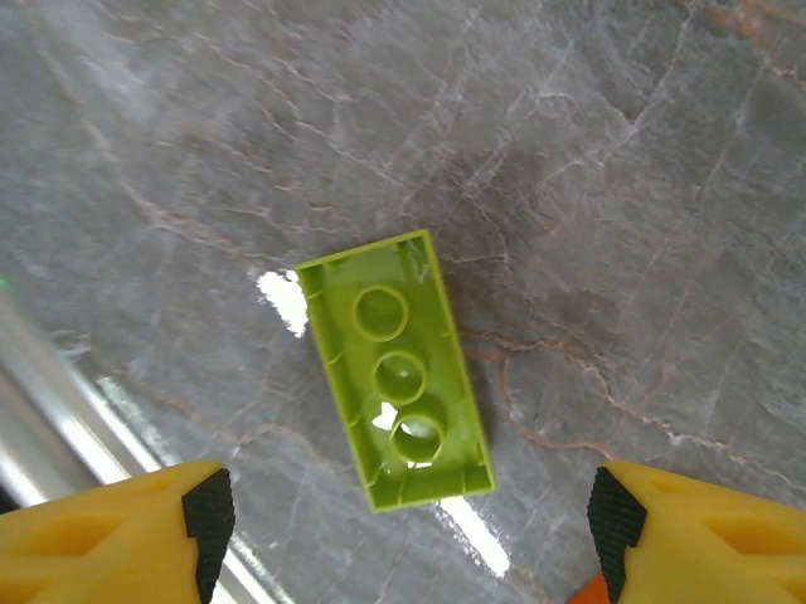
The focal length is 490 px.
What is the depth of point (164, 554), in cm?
7.0
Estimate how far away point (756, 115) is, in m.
0.106
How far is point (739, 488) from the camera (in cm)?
12.2
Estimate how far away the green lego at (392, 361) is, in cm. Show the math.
Actual span ≈ 6.4 cm
Edges: (361, 247), (430, 500)
Apparent span = √((430 - 361)² + (500 - 247)²) = 262 px
Distance from the camera = focal length · actual span / apparent span = 490 · 6.4 / 262 = 12.0 cm
